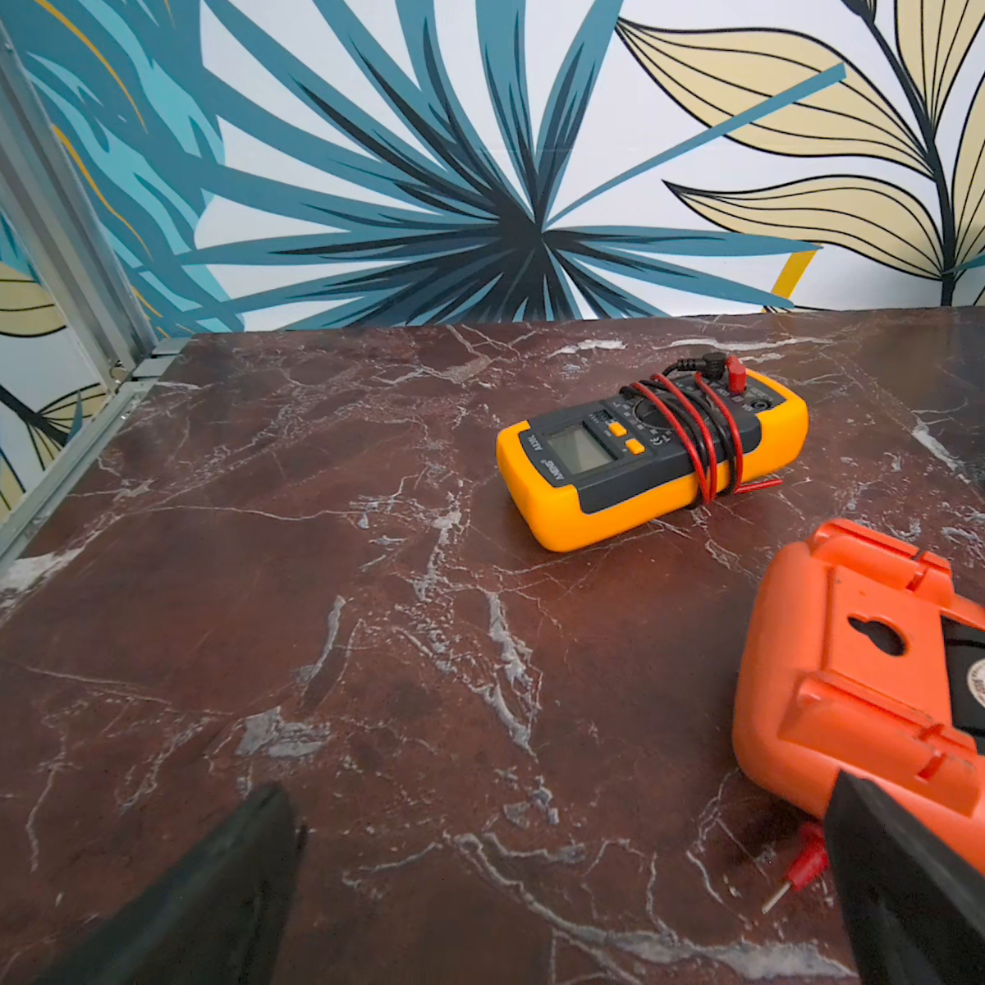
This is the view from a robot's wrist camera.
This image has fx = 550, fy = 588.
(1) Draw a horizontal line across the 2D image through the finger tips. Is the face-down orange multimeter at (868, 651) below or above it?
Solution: above
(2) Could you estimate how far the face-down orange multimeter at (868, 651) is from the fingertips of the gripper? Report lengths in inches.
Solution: 4.0
